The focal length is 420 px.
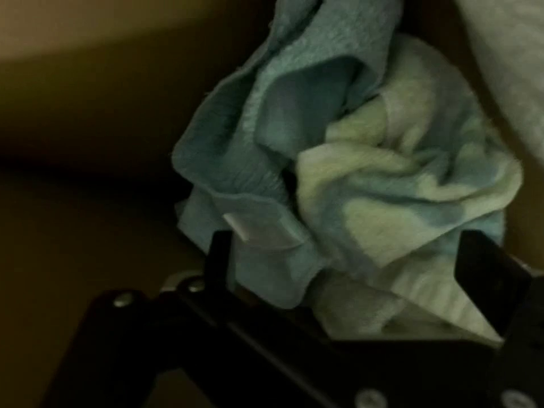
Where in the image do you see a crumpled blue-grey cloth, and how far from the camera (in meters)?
(229, 148), 0.265 meters

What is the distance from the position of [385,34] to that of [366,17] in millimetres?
11

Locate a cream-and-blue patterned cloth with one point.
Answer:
[387, 221]

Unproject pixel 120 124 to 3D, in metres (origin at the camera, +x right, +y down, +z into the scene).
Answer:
(-0.081, -0.042, 0.222)

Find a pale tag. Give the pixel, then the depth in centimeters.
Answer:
(264, 230), 20.1 centimeters

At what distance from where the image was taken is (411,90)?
188 millimetres

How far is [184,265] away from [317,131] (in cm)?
10.4

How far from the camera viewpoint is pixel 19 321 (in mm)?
131

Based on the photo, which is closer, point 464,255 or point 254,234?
point 464,255

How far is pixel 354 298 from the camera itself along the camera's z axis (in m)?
0.23

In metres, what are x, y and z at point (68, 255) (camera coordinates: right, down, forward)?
(-0.087, 0.022, 0.177)

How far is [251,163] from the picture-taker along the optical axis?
0.788ft

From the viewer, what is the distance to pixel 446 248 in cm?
19.9

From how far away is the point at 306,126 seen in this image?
0.665 ft

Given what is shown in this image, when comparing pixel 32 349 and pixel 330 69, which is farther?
pixel 330 69

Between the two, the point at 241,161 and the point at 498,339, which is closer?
the point at 498,339

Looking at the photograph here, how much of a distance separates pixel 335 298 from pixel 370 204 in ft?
0.23

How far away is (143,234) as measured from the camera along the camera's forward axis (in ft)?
0.77

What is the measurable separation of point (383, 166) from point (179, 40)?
117 millimetres

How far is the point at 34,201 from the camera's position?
7.74 inches
